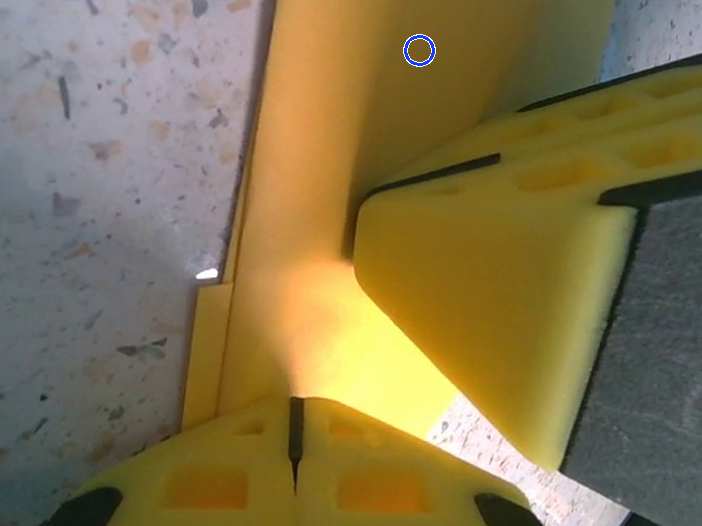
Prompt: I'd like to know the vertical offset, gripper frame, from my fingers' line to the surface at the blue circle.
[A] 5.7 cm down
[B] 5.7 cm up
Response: [B]

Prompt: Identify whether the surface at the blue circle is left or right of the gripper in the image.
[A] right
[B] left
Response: [A]

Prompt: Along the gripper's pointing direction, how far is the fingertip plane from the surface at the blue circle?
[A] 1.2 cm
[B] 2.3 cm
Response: [B]

